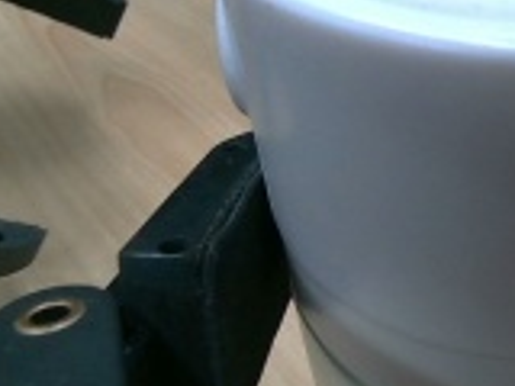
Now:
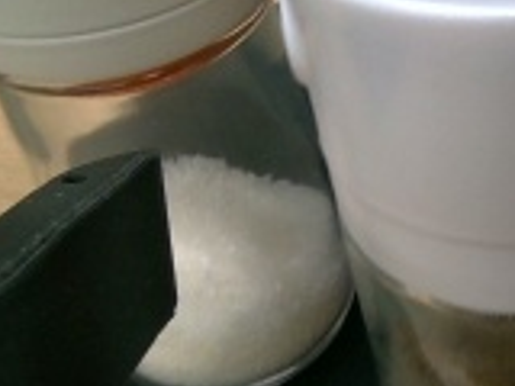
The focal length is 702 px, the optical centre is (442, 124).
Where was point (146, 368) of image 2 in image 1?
out of view
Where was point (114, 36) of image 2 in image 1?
out of view
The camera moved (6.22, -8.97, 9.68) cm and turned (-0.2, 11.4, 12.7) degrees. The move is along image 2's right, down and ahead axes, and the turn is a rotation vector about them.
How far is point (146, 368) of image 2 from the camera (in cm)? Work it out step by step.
In image 1: out of view, so can't triangulate
Depth by eye ≈ 16.4 cm
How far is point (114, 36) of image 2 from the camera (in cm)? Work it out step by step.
In image 1: out of view, so can't triangulate
Depth by eye ≈ 10.6 cm
